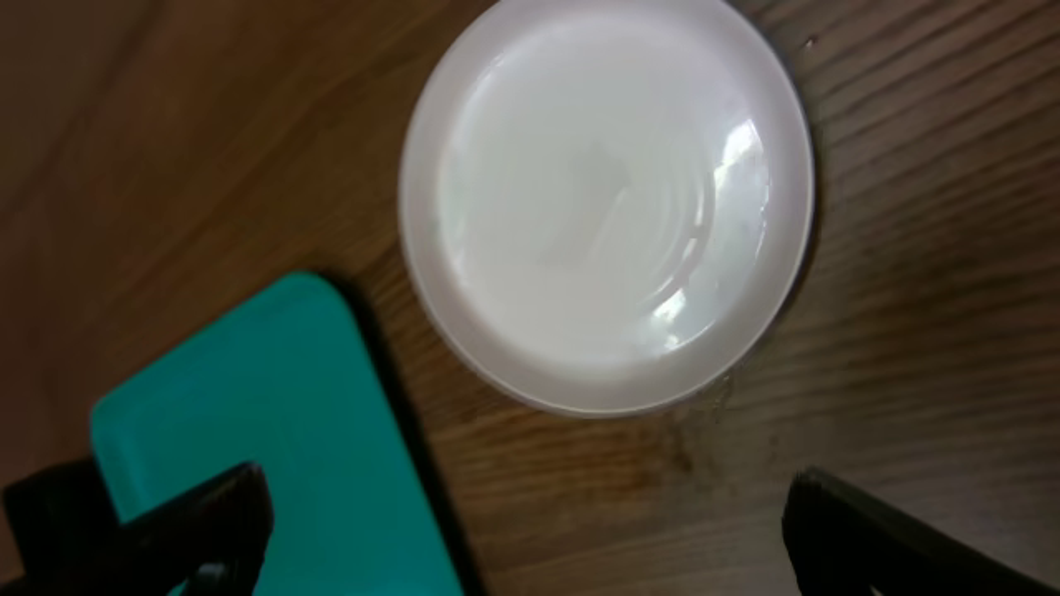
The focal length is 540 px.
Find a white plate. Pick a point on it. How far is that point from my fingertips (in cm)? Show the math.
Where the fingertips would meet: at (524, 493), depth: about 9.5 cm
White plate: at (608, 158), depth: about 25.0 cm
Forward = object depth - fingertip depth = 25.0 - 9.5 = 15.5 cm
Right of the fingertips: about 3.9 cm
Down from the fingertips: about -9.9 cm
Straight-line distance = sqrt(forward^2 + right^2 + down^2) = sqrt(15.5^2 + 3.9^2 + (-9.9)^2) = 18.8 cm
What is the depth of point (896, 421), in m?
0.211
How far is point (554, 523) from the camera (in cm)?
29.8
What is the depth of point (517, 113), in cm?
26.5
